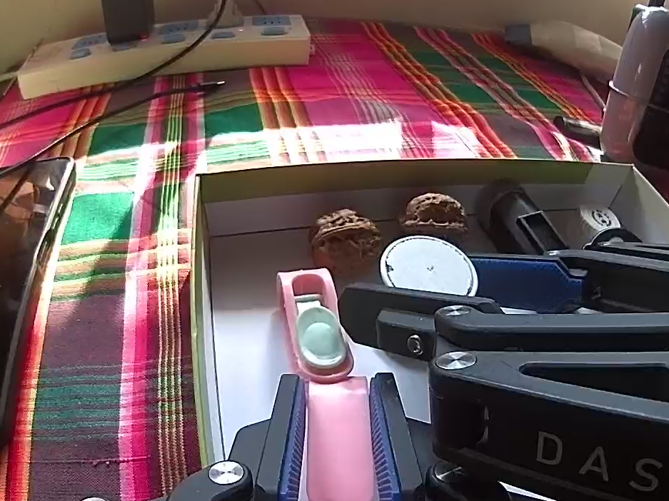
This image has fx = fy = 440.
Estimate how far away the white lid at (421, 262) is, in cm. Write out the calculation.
Actual size ≈ 3.3 cm
Opposite edges: (381, 257), (475, 270)
Size in pixels = √((475 − 381)² + (270 − 257)²) = 95 px
Depth = focal length × actual size / size in pixels = 440 × 3.3 / 95 = 15.3 cm
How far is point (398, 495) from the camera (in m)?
0.072
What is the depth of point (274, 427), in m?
0.094
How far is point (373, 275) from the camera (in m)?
0.171
